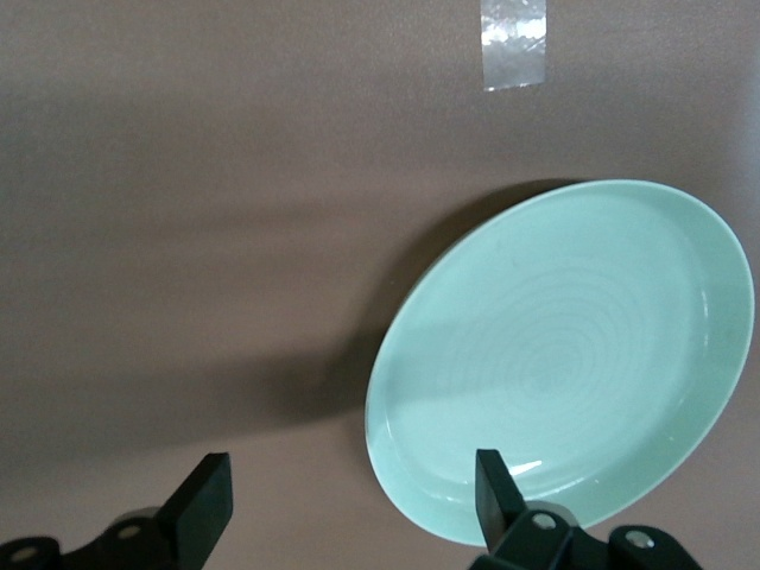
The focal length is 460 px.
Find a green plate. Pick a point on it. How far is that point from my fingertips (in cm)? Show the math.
Where the fingertips would meet: pixel (354, 464), depth ≈ 16.4 cm
Green plate: pixel (558, 356), depth ≈ 21.6 cm
Forward = object depth - fingertip depth = 21.6 - 16.4 = 5.2 cm
Right of the fingertips ≈ 9.3 cm
Down from the fingertips ≈ -3.1 cm
Total distance = √(forward² + right² + down²) = √(5.2² + 9.3² + (-3.1)²) = 11.1 cm
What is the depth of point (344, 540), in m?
0.23
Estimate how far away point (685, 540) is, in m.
0.31
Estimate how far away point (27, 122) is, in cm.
13.5
